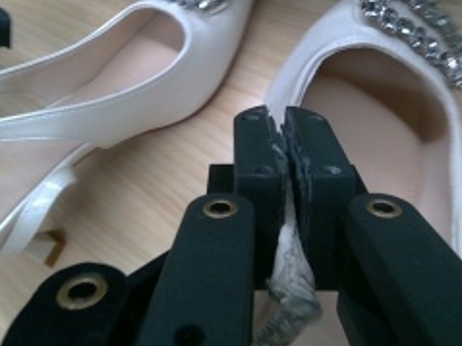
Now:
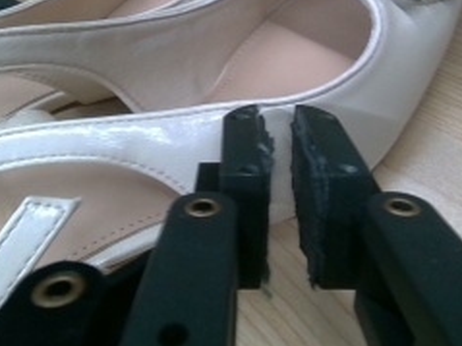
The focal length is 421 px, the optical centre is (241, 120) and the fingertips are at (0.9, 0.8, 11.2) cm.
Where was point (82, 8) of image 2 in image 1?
[81, 64]
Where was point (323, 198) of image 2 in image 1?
[307, 199]
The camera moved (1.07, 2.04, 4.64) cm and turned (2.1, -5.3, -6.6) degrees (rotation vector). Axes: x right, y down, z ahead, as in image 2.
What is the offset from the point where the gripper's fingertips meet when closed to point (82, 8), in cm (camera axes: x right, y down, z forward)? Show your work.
Match in image 1: (81, 64)
Lens distortion: small
With the camera's turn undone = (81, 64) rotated by (-2.1, 5.3, 6.6) degrees = (131, 66)
Disparity in y = 66 - 8 = 58 px
Pixels from centre = 66 - 120 = -54 px
Depth = (focal length * move down - pixels from centre * move ahead) / disparity = (421 * 2.04 - (-54) * 4.64) / 58 = (858.84 - (-250.56)) / 58 = 1109.4 / 58 = 19.1 cm
Right of the camera = (x - centre x) * depth / focal length = (82 - 241) * 19.1 / 421 = -7.2 cm
Down from the camera = (y - centre y) * depth / focal length = (8 - 120) * 19.1 / 421 = -5.1 cm
Offset = (right, down, depth) - fingertips = (-7.2, -5.1, 19.1) - (0.9, 0.8, 11.2) = (-8.1, -5.9, 7.9) cm
Between the fingers? no
